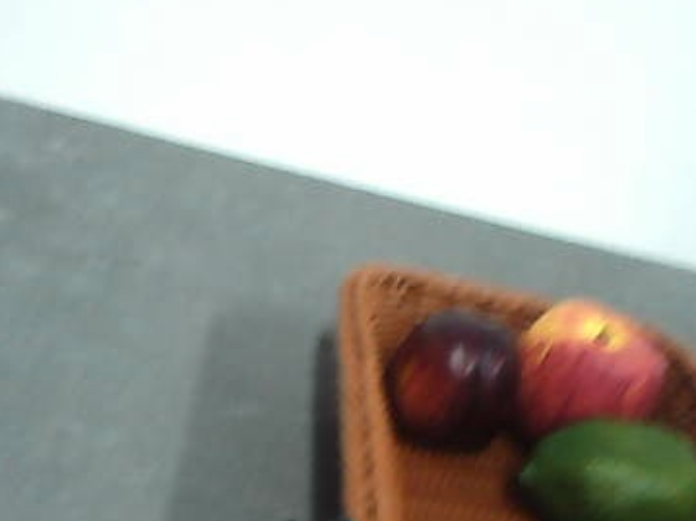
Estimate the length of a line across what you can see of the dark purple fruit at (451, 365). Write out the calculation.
Real size ≈ 6.6 cm
Opposite edges: (451, 310), (451, 450)
Apparent size = 450 − 310 = 140 px
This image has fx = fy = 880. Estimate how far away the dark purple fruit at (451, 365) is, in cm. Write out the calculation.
Distance from the camera = focal length × real size ÷ apparent size = 880 × 6.6 ÷ 140 = 41.5 cm
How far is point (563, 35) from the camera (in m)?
0.686
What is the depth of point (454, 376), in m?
0.395
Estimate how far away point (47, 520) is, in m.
0.333
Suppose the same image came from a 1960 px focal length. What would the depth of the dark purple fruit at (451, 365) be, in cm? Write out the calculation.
Distance from the camera = focal length × real size ÷ apparent size = 1960 × 6.6 ÷ 140 = 92.4 cm
